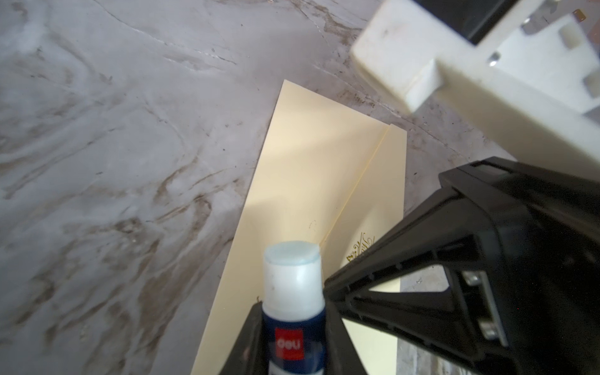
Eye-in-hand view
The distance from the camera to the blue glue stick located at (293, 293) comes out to 0.077 meters.
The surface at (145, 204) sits 0.113 meters from the camera.
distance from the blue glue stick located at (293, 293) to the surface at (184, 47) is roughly 0.168 meters
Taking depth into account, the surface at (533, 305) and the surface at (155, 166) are 0.171 meters apart.
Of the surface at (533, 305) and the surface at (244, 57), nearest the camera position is the surface at (533, 305).
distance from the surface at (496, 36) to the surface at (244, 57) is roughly 0.150 meters
